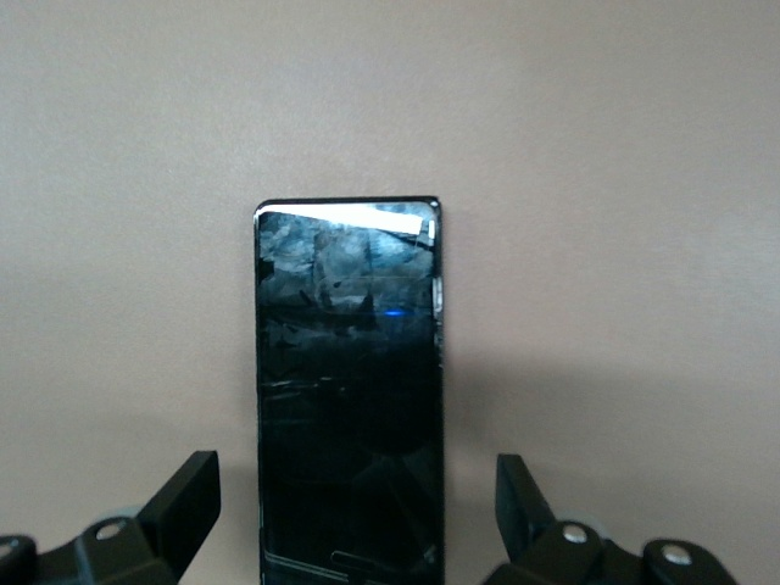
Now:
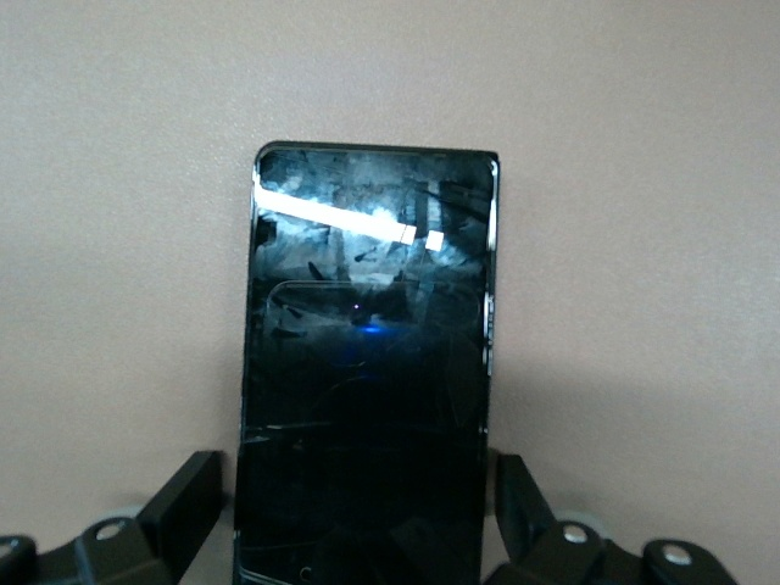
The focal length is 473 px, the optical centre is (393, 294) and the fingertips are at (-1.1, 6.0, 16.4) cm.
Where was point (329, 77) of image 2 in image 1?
[307, 144]
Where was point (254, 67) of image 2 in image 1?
[248, 140]
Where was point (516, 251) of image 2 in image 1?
[461, 269]
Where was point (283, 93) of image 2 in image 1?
[272, 158]
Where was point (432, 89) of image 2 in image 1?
[387, 147]
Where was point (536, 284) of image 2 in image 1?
[482, 293]
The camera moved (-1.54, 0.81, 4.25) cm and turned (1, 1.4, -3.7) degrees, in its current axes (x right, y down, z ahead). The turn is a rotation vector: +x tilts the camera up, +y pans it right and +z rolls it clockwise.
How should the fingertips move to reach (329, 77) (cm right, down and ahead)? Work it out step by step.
Match in image 1: (307, 144)
Lens distortion: small
Corrected for the turn = (307, 144) rotated by (-1, -1.4, 3.7) degrees = (305, 147)
Disparity in y = 147 - 77 = 70 px
Pixels from centre = 147 - 294 = -147 px
Depth = (focal length * move down - pixels from centre * move ahead) / disparity = (473 * 0.81 - (-147) * 4.25) / 70 = (383.13 - (-624.75)) / 70 = 1007.88 / 70 = 14.4 cm
Right of the camera = (x - centre x) * depth / focal length = (329 - 393) * 14.4 / 473 = -1.9 cm
Down from the camera = (y - centre y) * depth / focal length = (77 - 294) * 14.4 / 473 = -6.6 cm
Offset = (right, down, depth) - fingertips = (-1.9, -6.6, 14.4) - (-1.1, 6.0, 16.4) = (-0.8, -12.6, -2.0) cm
If I closed now, would that point be between the fingertips? no
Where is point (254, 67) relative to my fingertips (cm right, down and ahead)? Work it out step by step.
Match in image 1: (248, 140)
Lens distortion: small
Corrected for the turn = (248, 140) rotated by (-1, -1.4, 3.7) degrees = (246, 139)
Disparity in y = 139 - 67 = 72 px
Pixels from centre = 139 - 294 = -155 px
Depth = (focal length * move down - pixels from centre * move ahead) / disparity = (473 * 0.81 - (-155) * 4.25) / 72 = (383.13 - (-658.75)) / 72 = 1041.88 / 72 = 14.5 cm
Right of the camera = (x - centre x) * depth / focal length = (254 - 393) * 14.5 / 473 = -4.3 cm
Down from the camera = (y - centre y) * depth / focal length = (67 - 294) * 14.5 / 473 = -7.0 cm
Offset = (right, down, depth) - fingertips = (-4.3, -7.0, 14.5) - (-1.1, 6.0, 16.4) = (-3.2, -13.0, -1.9) cm
If I closed now, would that point be between the fingertips? no
